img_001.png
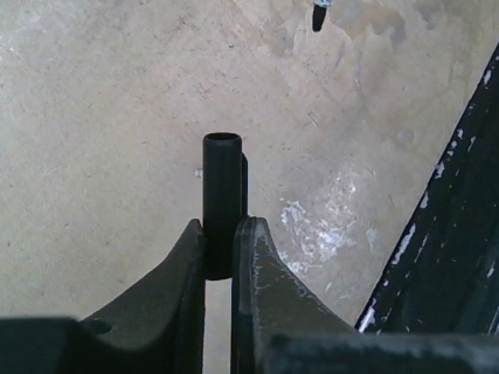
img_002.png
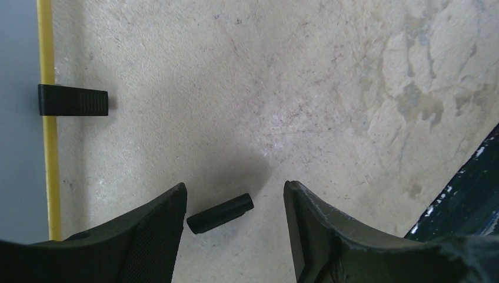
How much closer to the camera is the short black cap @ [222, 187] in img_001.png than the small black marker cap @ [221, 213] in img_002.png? 26 mm
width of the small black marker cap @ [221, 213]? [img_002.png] ~13 mm
